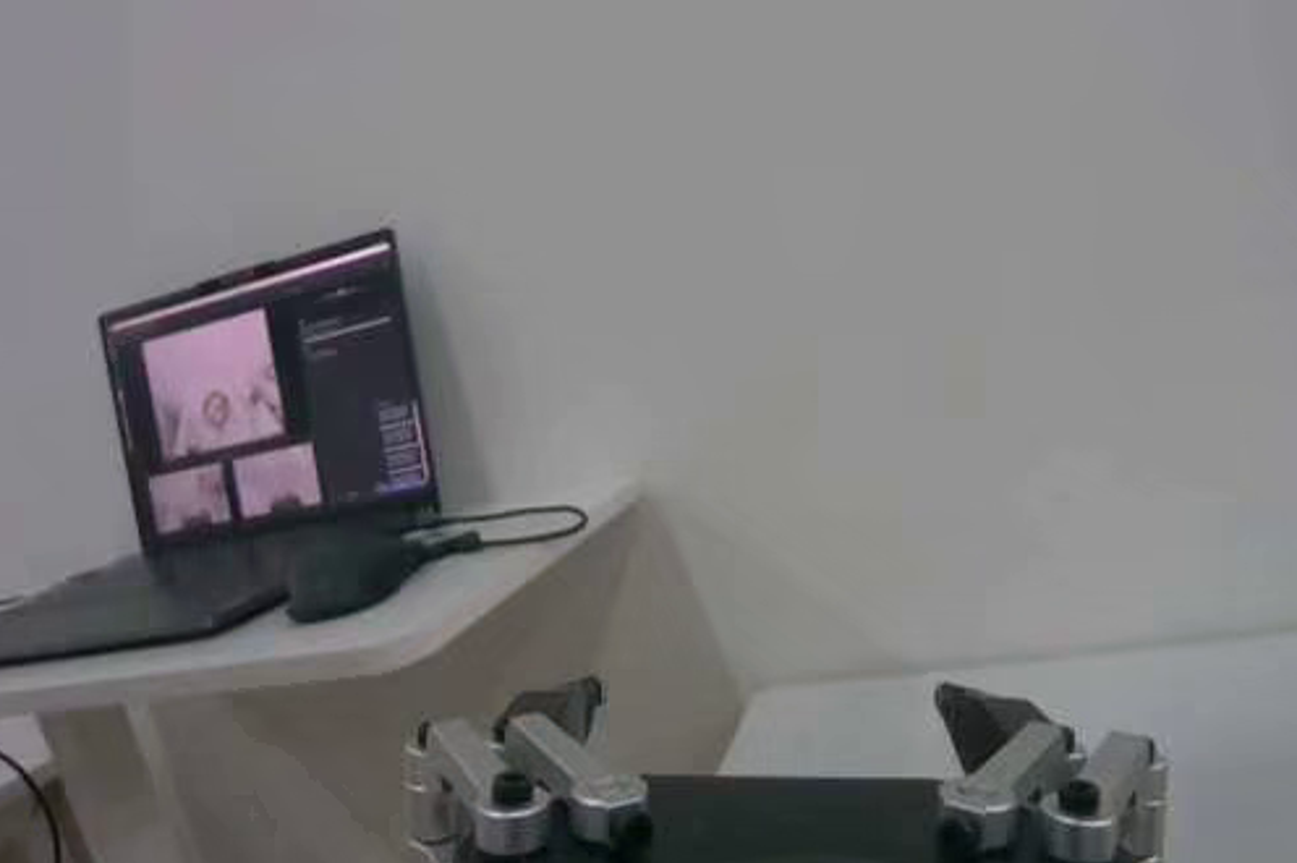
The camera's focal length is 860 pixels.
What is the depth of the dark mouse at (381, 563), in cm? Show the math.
Physical size ≈ 12.3 cm
Edges: (287, 589), (474, 538)
Size in pixels = √((474 − 287)² + (589 − 538)²) = 194 px
Distance = focal length × physical size ÷ size in pixels = 860 × 12.3 ÷ 194 = 54.5 cm
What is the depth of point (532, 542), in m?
0.580
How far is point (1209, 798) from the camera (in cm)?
48.3
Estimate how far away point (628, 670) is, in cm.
79.9
